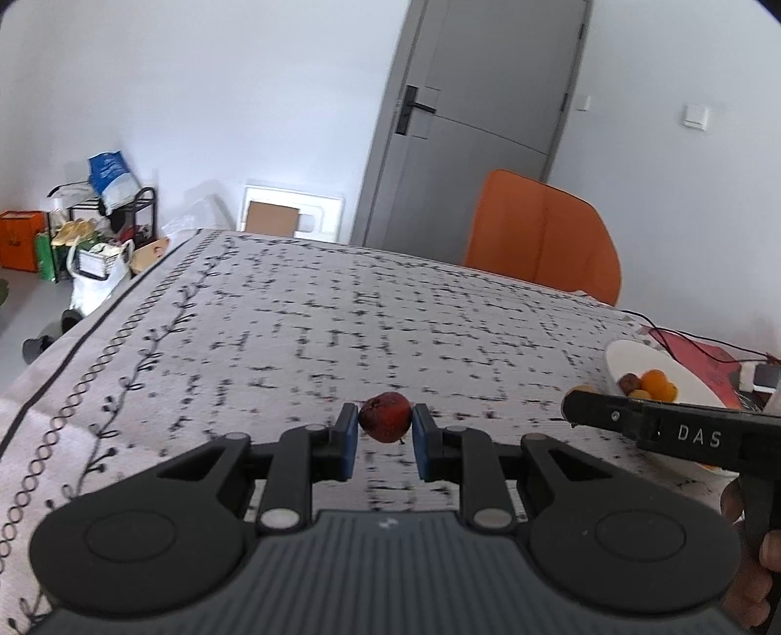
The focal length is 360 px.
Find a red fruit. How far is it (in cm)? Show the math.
Position in the image: (386, 415)
Endpoints: (369, 434), (405, 398)
Size in the image = √((405 - 369)² + (434 - 398)²) = 51 px
True size ≈ 2.0 cm
Depth = focal length × true size / size in the image = 360 × 2.0 / 51 = 14.1 cm
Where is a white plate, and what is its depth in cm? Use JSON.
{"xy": [625, 355], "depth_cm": 32.7}
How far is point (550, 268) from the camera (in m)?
0.815
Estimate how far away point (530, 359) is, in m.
0.324
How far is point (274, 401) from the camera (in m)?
0.209
